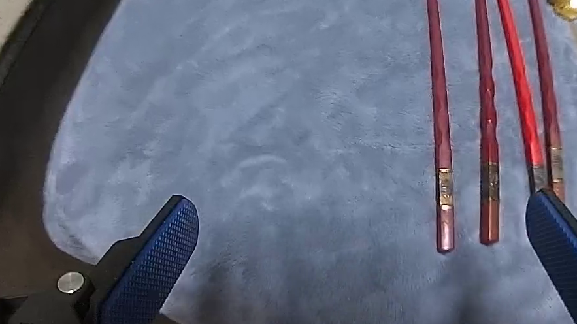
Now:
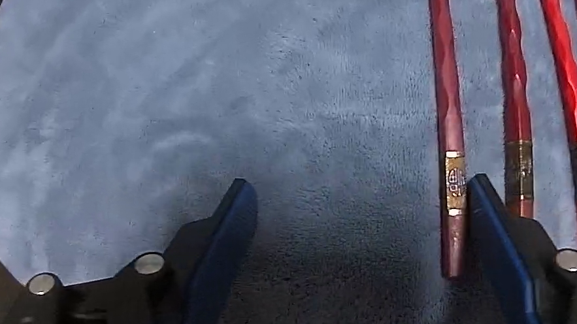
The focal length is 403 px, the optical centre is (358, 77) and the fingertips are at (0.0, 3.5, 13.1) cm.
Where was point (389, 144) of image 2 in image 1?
[402, 164]
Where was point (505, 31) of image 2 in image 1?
[483, 90]
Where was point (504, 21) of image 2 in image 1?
[483, 83]
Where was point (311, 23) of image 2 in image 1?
[351, 84]
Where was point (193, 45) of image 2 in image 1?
[267, 96]
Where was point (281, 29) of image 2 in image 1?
[331, 88]
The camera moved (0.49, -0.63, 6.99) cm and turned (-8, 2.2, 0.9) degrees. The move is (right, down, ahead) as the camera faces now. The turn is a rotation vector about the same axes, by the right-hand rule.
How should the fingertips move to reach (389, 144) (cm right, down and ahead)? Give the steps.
Match in image 1: (402, 164)
Lens distortion: small
Corrected for the turn = (402, 164) rotated by (8, -2.2, -0.9) degrees = (387, 106)
Parallax in y = 106 − 144 = -38 px
Pixels from centre = 106 − 77 = 29 px
Depth = (focal length × move down − pixels from centre × move ahead) ÷ parallax = (403 × (-0.63) − 29 × 6.99) ÷ (-38) = (-253.89 − 202.71) ÷ (-38) = -456.6 ÷ (-38) = 12.0 cm
Right of the camera = (x − centre x) × depth ÷ focal length = (389 − 358) × 12.0 ÷ 403 = 0.9 cm
Down from the camera = (y − centre y) × depth ÷ focal length = (144 − 77) × 12.0 ÷ 403 = 2.0 cm
Offset = (right, down, depth) − fingertips = (0.9, 2.0, 12.0) − (0.0, 3.5, 13.1) = (0.9, -1.5, -1.1) cm
Would the fingertips close on that exact spot? maybe
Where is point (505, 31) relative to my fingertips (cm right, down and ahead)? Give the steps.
Match in image 1: (483, 90)
Lens distortion: small
Corrected for the turn = (483, 90) rotated by (8, -2.2, -0.9) degrees = (467, 32)
Parallax in x = 467 − 505 = -38 px
Pixels from centre = 467 − 358 = 109 px
Depth = (focal length × move right − pixels from centre × move ahead) ÷ parallax = (403 × 0.49 − 109 × 6.99) ÷ (-38) = (197.47 − 761.91) ÷ (-38) = -564.44 ÷ (-38) = 14.9 cm
Right of the camera ≈ 5.7 cm
Down from the camera ≈ -1.8 cm
Offset = (right, down, depth) − fingertips = (5.7, -1.8, 14.9) − (0.0, 3.5, 13.1) = (5.7, -5.3, 1.8) cm
Would the fingertips close on that exact spot? no
